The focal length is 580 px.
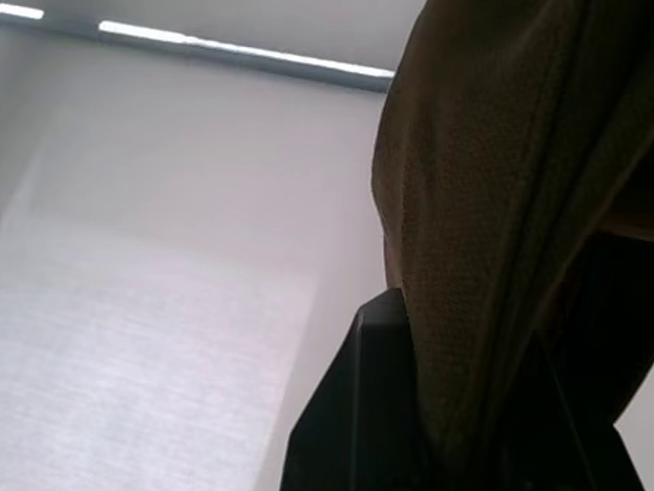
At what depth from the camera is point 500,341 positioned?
0.06 metres

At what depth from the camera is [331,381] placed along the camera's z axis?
69 mm

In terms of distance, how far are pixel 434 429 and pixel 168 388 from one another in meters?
0.67

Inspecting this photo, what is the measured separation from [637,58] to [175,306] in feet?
2.34

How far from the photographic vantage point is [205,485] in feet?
2.06

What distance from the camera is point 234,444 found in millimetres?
642

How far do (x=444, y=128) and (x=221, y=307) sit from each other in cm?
67.4

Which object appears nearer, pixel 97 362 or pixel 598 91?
pixel 598 91

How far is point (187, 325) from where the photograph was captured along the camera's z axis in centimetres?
72.0

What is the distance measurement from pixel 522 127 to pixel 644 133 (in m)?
0.01

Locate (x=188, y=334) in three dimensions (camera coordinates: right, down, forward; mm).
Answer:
(-165, 108, 714)

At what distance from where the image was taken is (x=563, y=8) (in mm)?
60

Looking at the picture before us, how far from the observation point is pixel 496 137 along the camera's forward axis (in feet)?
0.21

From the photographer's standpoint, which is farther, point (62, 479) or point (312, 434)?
point (62, 479)

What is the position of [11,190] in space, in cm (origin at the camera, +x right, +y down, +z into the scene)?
(-43.0, -7.5, 82.7)

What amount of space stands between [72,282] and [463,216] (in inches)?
30.72

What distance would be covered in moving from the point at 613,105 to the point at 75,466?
2.367 ft

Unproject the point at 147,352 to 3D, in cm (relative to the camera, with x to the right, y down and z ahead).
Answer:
(-21.3, 12.8, 71.0)

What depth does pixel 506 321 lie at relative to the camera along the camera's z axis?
59 millimetres

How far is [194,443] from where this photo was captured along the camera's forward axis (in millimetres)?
655

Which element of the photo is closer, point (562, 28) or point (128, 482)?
point (562, 28)
